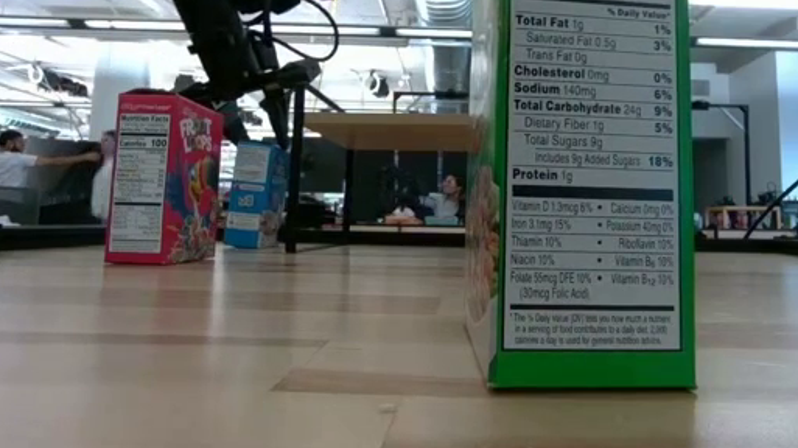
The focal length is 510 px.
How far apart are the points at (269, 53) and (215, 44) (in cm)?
9.2
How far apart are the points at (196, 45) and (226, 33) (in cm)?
3.3
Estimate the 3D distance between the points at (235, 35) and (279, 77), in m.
0.067
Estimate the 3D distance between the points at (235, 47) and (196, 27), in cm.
4.1
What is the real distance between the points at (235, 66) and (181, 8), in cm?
7.5
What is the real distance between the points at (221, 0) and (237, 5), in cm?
4.1
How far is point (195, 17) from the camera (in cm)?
52.8
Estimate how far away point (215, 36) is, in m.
0.538
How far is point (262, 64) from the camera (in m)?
0.593
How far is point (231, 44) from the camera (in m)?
0.547
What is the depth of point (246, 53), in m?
0.563
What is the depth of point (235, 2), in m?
0.577
